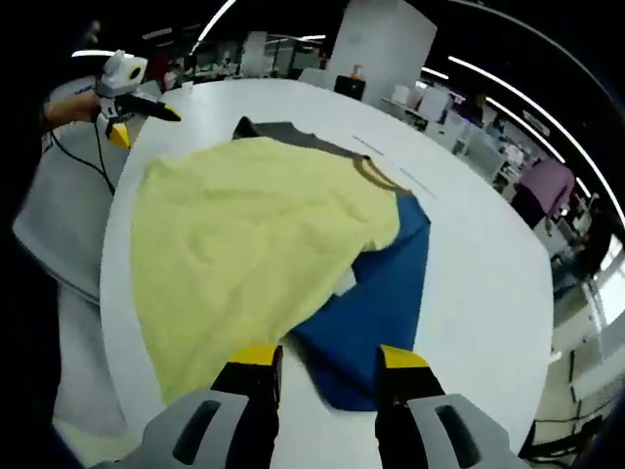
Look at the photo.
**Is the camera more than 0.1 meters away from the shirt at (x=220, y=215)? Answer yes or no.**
yes

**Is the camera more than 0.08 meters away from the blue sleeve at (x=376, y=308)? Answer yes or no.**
yes

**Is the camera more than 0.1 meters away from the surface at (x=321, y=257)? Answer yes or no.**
yes

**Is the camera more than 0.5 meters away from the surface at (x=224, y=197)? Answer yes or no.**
no

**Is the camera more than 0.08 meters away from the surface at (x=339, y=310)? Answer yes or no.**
yes

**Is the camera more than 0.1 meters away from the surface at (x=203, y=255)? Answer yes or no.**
yes

